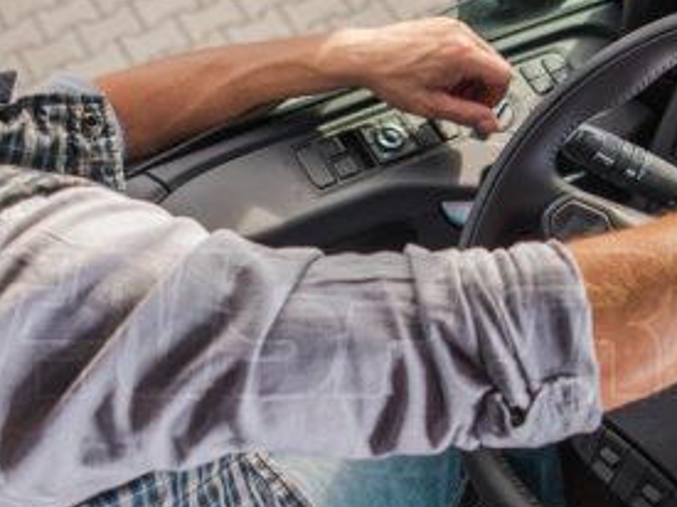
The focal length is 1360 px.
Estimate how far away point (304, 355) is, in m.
0.70
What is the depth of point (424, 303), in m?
0.71
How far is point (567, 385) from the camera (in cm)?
71.8
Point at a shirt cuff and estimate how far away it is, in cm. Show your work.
Location: (535, 343)
Opposite edges: (520, 244), (550, 441)
Apparent span = sqrt((550 - 520)**2 + (441 - 244)**2) = 199 px
Actual span ~ 10.5 cm
Depth = focal length * actual span / apparent span = 1360 * 10.5 / 199 = 71.8 cm
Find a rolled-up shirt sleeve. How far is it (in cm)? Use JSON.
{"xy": [217, 355], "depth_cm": 69.4}
